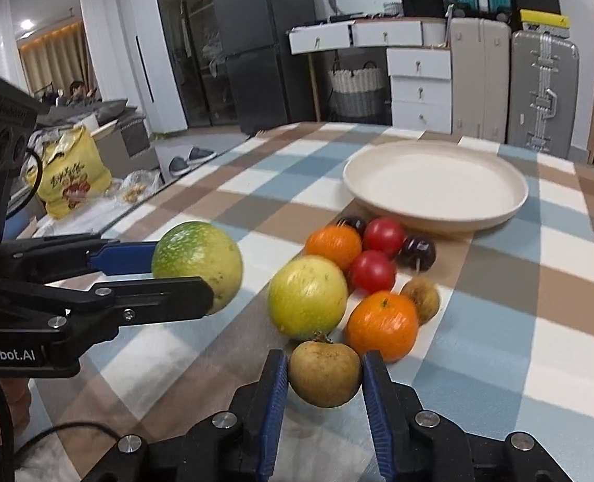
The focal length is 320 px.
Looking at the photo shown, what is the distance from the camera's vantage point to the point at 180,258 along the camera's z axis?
0.139 meters

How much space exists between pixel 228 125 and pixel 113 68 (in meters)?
1.642

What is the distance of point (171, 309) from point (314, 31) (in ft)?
6.226

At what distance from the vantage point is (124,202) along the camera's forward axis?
27.78 inches

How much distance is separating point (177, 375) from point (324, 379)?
0.130 meters

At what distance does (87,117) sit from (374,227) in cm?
163.1

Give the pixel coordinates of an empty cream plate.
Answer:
(436,186)

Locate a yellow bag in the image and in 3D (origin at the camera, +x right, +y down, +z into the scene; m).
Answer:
(69, 173), at (-0.666, -0.222, 0.750)

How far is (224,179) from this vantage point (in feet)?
1.471

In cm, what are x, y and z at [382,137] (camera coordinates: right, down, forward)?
(13.5, -17.1, 48.9)

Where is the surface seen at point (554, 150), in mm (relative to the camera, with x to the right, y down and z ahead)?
(1209, -491, 1127)

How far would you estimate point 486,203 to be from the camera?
0.283 metres

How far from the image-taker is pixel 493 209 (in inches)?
10.69

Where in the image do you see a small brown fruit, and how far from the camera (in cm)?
(325, 374), 10.3 cm

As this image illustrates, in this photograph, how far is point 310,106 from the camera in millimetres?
2070

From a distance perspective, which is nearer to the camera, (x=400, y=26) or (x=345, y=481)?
(x=345, y=481)

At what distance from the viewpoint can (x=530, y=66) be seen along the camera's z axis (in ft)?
3.290

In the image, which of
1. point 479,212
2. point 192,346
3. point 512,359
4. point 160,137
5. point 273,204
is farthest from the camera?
point 160,137

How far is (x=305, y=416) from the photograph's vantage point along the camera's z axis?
5.94 inches

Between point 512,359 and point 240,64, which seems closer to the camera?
point 512,359

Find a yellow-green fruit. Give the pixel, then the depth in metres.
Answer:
(307, 297), 0.168 metres
